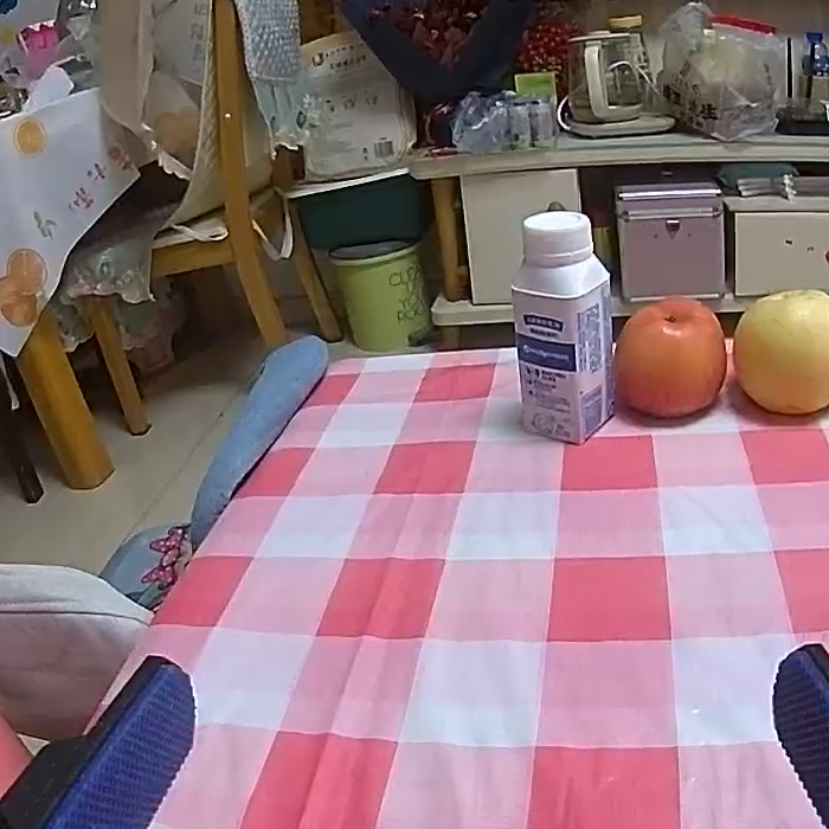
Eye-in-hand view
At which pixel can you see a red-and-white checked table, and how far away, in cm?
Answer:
(612,631), 31.3cm
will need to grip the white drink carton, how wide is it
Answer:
~5.7cm
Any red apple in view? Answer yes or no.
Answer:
Yes
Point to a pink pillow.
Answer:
This image doesn't seem to have a pink pillow in it.
